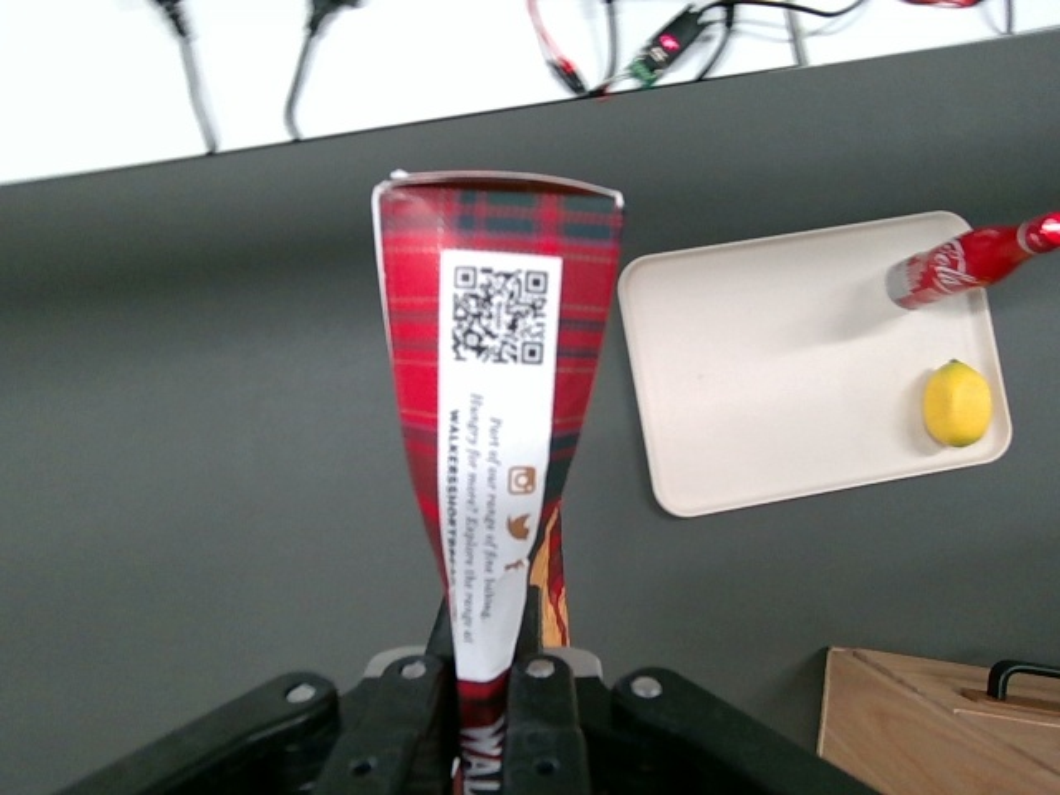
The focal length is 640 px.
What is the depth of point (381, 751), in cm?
8.8
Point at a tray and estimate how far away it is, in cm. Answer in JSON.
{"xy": [779, 366], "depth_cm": 65.4}
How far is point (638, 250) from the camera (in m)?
0.657
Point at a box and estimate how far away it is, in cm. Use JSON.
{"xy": [499, 381], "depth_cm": 10.2}
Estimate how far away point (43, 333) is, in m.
0.633
